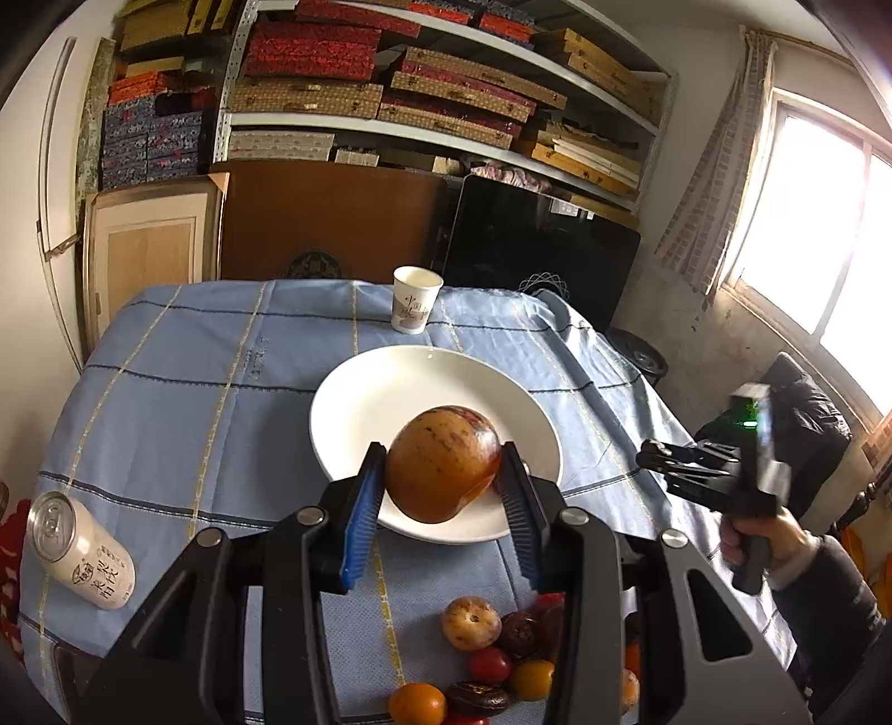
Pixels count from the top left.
how long is the paper cup at pixel <416, 285>
A: 214mm B: 102mm C: 933mm D: 447mm
B

The white oval plate at pixel <376, 391> or the paper cup at pixel <416, 285>: which one is farther away from the camera?
A: the white oval plate B: the paper cup
B

Does the paper cup at pixel <416, 285> fit in 33mm of space side to side?
A: No B: Yes
A

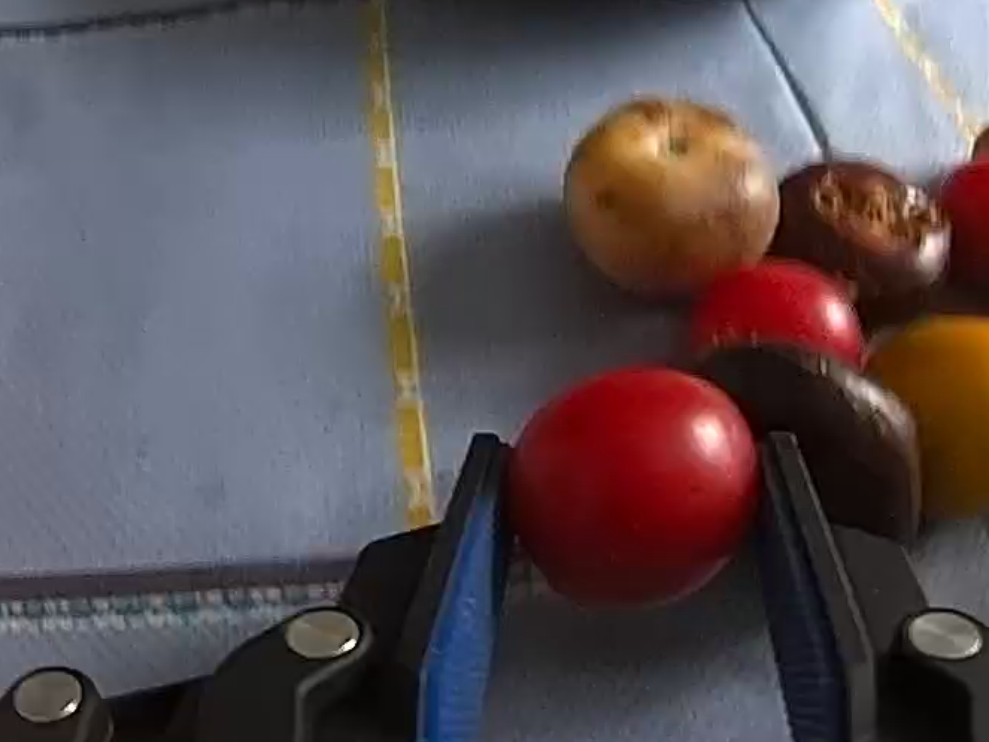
The blue cloth at pixel <9, 362> or the dark fruit at pixel <854, 436>: which one is farther away from the camera?
A: the blue cloth B: the dark fruit
A

Does the red tomato at pixel <639, 469> fit in 70mm of space side to side?
A: Yes B: No
A

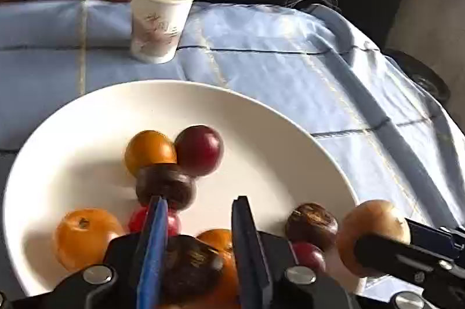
The red fruit at pixel <309, 255> or the dark fruit at pixel <199, 148>: which one is farther away from the camera?
A: the dark fruit B: the red fruit
A

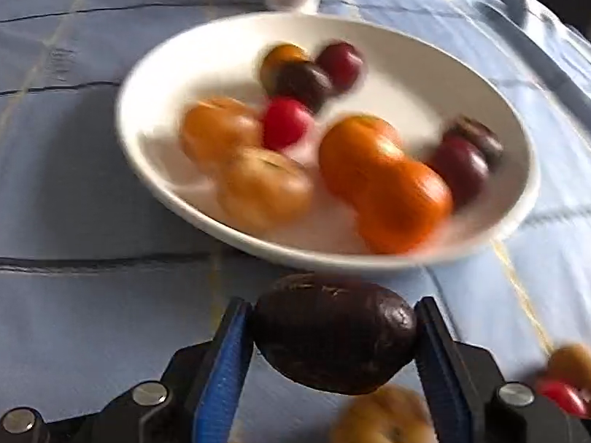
The round white ceramic plate at pixel <412, 85> or the dark fruit at pixel <339, 336>: which one is farther away from the camera?
A: the dark fruit B: the round white ceramic plate
B

